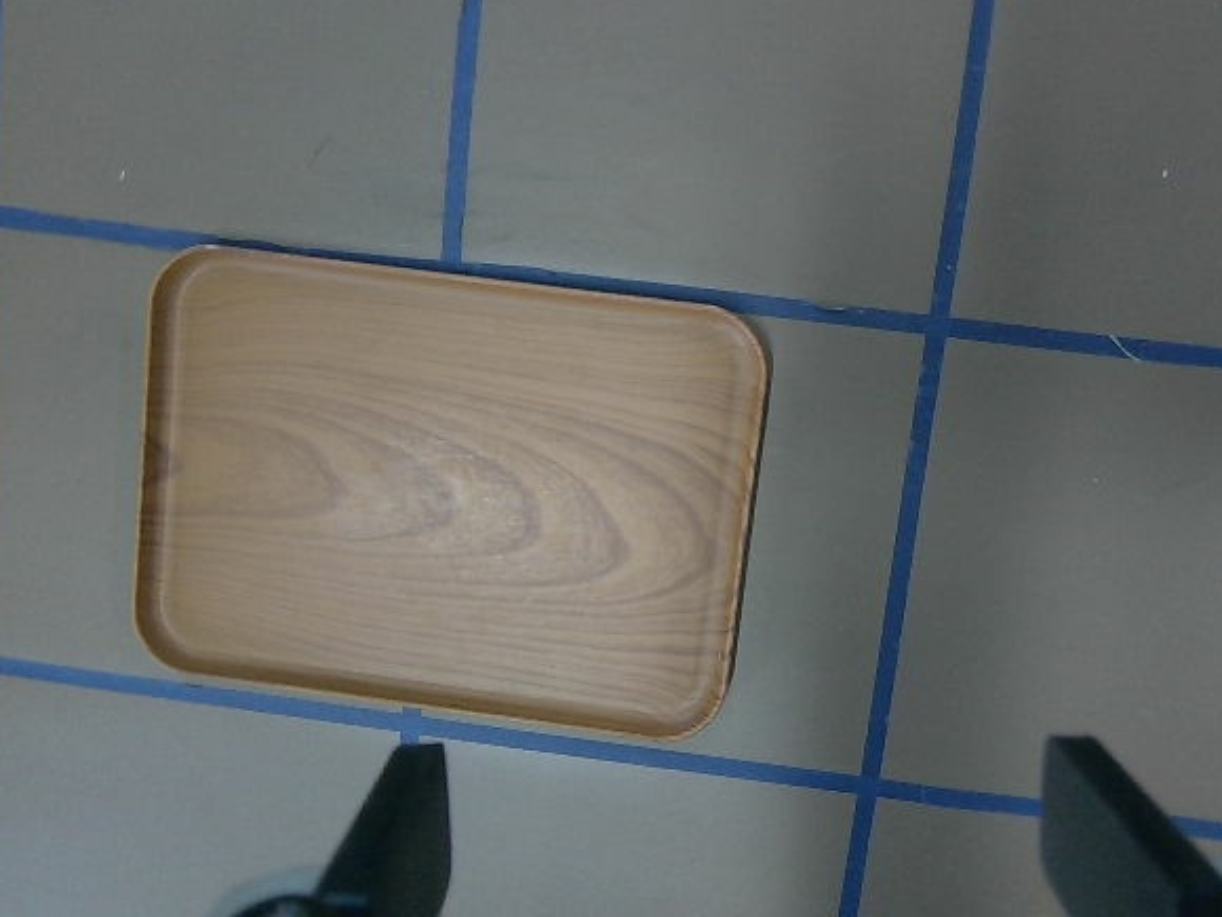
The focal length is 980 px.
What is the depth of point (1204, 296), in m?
0.473
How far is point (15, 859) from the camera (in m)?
0.537
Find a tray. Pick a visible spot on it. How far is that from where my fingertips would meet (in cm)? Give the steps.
Where the fingertips would meet: pixel (739, 765), depth ~ 16.0 cm
Tray: pixel (435, 490), depth ~ 50.0 cm
Forward = object depth - fingertip depth = 50.0 - 16.0 = 34.0 cm
Right of the fingertips ~ -12.9 cm
Down from the fingertips ~ -1.9 cm
Total distance = sqrt(forward**2 + right**2 + down**2) = sqrt(34.0**2 + (-12.9)**2 + (-1.9)**2) = 36.4 cm
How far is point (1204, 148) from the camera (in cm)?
46.5
